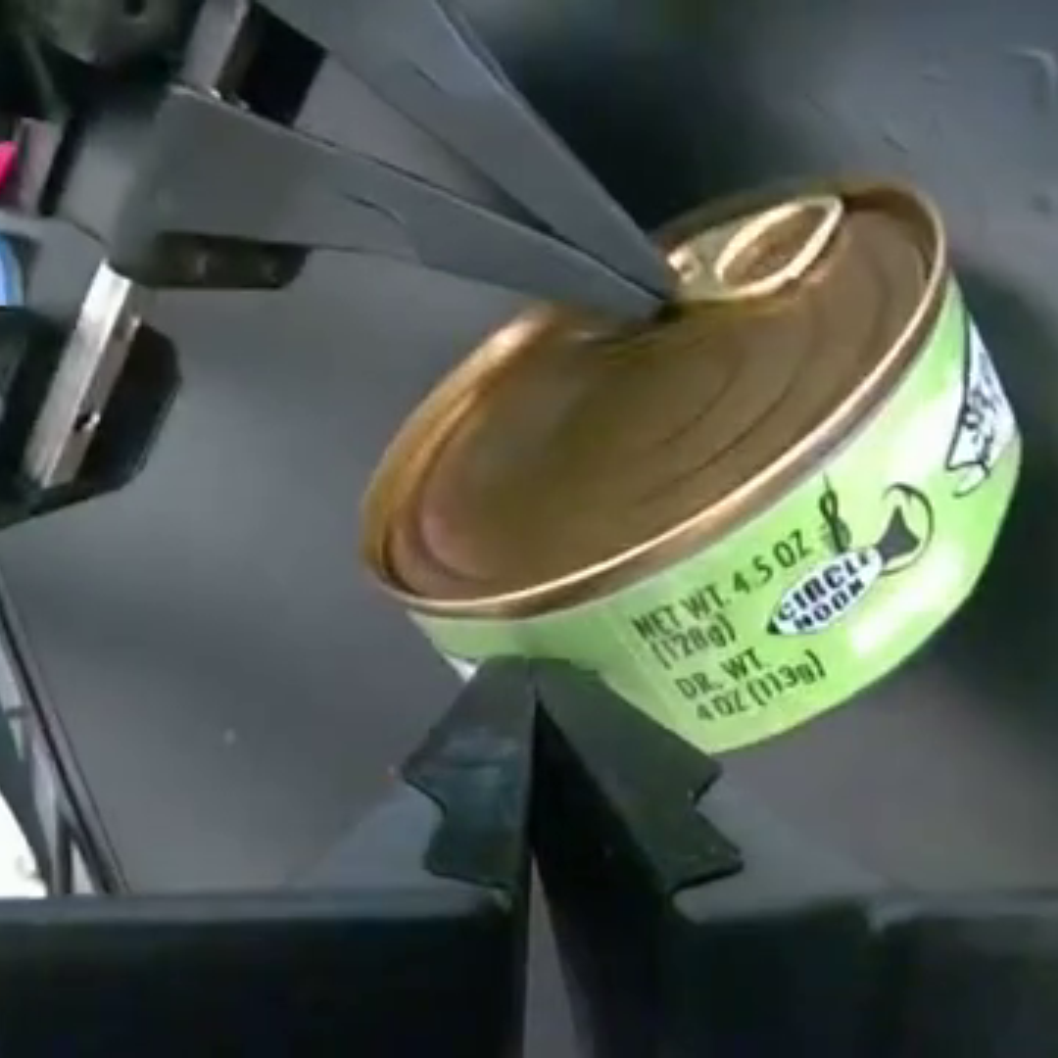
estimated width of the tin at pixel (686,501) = 8 centimetres
